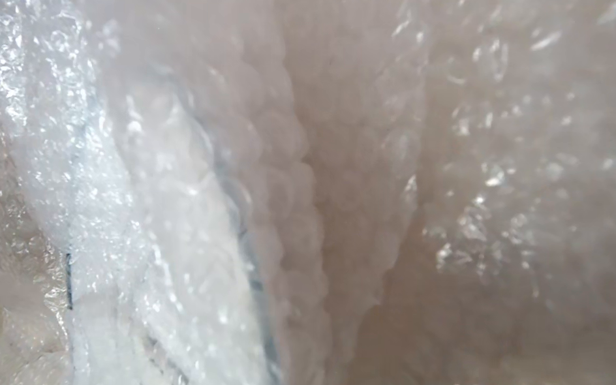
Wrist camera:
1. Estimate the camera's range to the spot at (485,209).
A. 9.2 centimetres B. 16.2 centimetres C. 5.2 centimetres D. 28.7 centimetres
A
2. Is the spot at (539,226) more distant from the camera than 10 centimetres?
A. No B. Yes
A
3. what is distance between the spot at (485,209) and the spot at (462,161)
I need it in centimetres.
1.0 centimetres.
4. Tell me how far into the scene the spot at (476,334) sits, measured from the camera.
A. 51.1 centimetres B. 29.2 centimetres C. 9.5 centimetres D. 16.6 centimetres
C
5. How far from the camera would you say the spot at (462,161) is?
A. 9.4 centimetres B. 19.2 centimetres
A
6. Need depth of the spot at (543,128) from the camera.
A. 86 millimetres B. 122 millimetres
A
